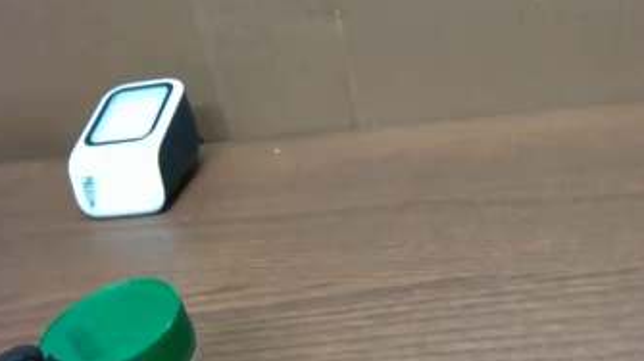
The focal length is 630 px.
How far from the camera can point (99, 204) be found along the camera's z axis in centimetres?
58.9

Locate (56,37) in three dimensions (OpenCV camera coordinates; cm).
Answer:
(-29.0, -15.9, 71.0)

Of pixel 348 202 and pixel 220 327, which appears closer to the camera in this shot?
pixel 220 327

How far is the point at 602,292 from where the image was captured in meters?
0.361

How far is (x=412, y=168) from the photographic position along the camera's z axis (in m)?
0.556

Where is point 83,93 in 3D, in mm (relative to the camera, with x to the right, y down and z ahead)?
(-270, -101, 739)

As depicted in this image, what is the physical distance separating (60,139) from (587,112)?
604mm

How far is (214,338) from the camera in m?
0.410

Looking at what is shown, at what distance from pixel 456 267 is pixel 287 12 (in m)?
0.331

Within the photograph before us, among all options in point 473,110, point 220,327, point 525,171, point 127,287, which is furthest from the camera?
point 473,110

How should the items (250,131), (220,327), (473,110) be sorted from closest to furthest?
(220,327) < (473,110) < (250,131)

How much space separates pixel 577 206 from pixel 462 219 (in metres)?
0.085

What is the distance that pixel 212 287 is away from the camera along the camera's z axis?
0.462 meters

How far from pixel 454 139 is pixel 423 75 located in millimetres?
75

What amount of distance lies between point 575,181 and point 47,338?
37.5 cm

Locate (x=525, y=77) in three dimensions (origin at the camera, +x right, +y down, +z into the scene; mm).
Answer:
(200, -101, 590)

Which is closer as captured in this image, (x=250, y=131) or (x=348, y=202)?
(x=348, y=202)

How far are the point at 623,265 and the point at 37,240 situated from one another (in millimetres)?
496

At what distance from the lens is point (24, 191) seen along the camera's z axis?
709 millimetres

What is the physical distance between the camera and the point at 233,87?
0.679m

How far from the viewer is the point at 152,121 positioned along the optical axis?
0.592 metres

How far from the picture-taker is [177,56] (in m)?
0.679

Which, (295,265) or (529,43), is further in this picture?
(529,43)
